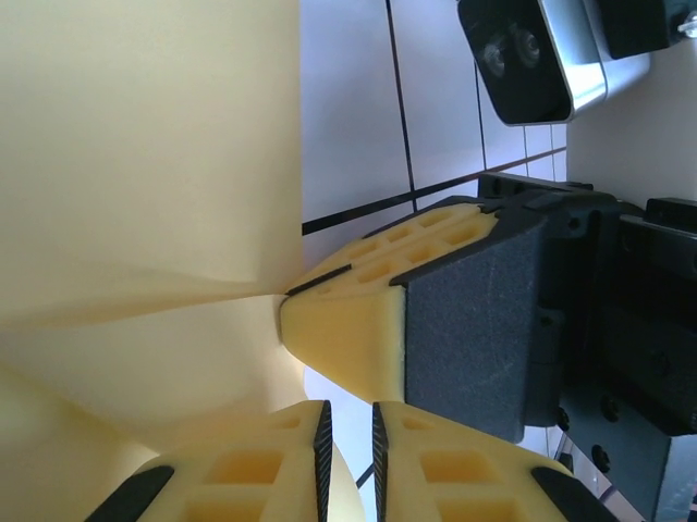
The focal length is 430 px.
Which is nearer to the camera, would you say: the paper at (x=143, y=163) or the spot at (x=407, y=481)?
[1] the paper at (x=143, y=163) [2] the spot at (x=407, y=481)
2
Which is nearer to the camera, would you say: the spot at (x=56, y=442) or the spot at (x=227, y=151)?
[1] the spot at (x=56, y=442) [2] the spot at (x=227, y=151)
1
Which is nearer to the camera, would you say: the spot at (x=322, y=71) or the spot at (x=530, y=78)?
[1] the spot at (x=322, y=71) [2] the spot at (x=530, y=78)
2
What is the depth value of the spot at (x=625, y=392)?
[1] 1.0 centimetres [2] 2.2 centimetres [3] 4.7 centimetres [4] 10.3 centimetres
4
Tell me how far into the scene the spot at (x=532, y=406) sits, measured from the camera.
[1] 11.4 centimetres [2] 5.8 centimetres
1
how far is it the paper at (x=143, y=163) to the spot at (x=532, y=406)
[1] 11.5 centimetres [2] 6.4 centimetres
1
